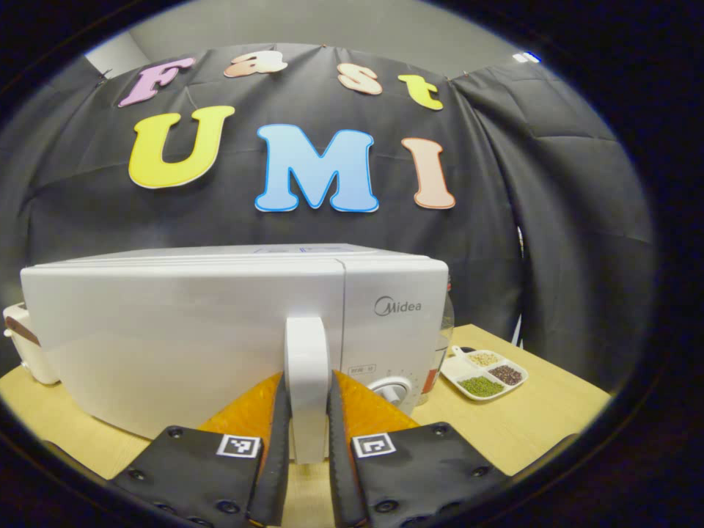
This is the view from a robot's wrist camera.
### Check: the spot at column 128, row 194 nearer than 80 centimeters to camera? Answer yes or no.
Yes.

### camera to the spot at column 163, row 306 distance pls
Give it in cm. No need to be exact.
~11 centimeters.

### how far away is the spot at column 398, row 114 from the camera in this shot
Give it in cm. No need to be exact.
~72 centimeters.

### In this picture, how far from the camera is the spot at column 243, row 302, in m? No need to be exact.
~0.12 meters.

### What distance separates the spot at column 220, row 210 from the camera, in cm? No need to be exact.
~52 centimeters.

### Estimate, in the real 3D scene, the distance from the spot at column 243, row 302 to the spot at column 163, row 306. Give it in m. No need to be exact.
~0.06 meters.

